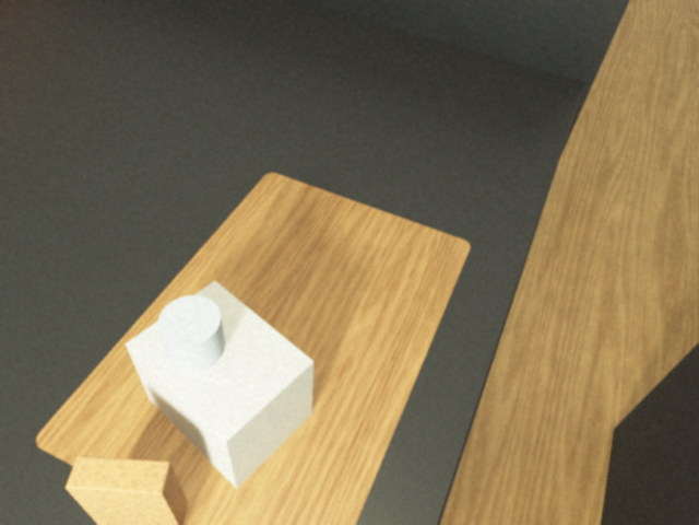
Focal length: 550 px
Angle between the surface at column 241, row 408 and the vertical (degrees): 90
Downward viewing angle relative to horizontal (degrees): 49
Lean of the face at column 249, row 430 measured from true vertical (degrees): 0
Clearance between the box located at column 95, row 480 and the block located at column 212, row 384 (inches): 1
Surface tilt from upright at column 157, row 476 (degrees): 89
